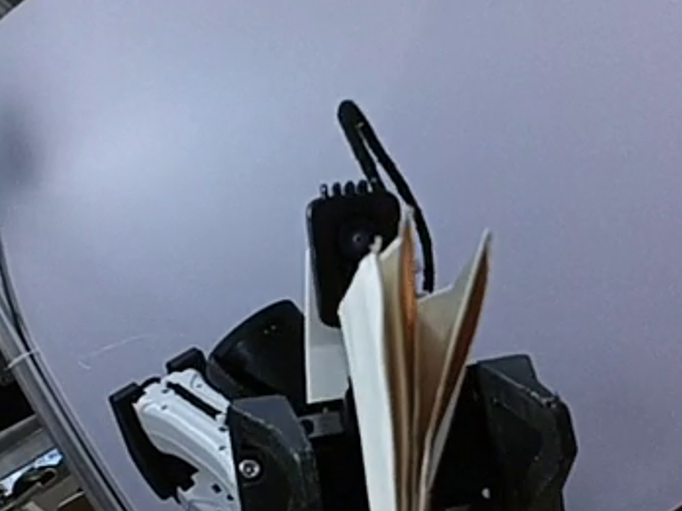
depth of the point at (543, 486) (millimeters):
188
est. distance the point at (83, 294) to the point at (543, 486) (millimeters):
655
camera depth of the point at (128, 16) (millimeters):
727
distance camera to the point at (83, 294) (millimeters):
734
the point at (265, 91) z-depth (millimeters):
715
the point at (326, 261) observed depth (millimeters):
251
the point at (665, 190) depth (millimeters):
681
